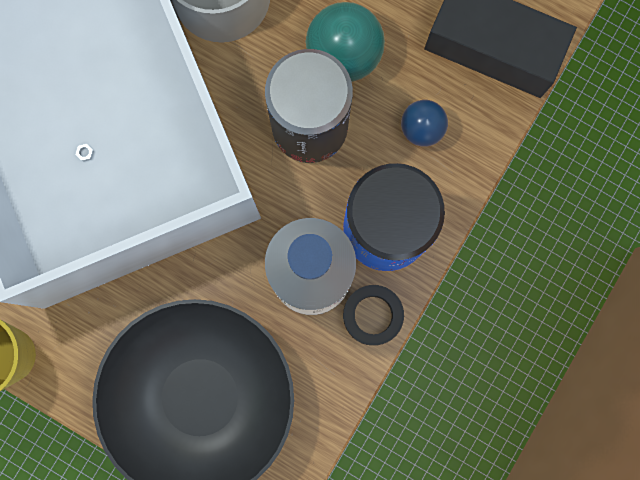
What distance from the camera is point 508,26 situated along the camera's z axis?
81.9 cm

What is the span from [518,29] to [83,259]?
39.8cm

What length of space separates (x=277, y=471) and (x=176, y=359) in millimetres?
126

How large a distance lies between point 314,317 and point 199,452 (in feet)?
0.48

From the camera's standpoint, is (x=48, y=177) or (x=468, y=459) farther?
(x=468, y=459)

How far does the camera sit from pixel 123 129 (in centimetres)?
85.8

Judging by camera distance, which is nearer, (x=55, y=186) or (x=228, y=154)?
(x=228, y=154)

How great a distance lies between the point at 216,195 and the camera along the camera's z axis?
0.85 metres

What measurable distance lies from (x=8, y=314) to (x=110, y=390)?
0.12 meters

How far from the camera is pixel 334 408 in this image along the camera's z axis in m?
0.83

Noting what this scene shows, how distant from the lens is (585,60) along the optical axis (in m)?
1.84

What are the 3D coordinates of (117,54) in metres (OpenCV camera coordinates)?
(-0.177, -0.162, 0.865)

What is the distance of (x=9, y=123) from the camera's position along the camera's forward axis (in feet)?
2.81

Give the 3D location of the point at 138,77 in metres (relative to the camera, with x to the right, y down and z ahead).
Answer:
(-0.158, -0.142, 0.863)

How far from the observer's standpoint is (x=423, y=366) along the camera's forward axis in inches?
69.90

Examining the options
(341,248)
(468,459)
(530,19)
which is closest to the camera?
(341,248)

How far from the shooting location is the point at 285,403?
803mm
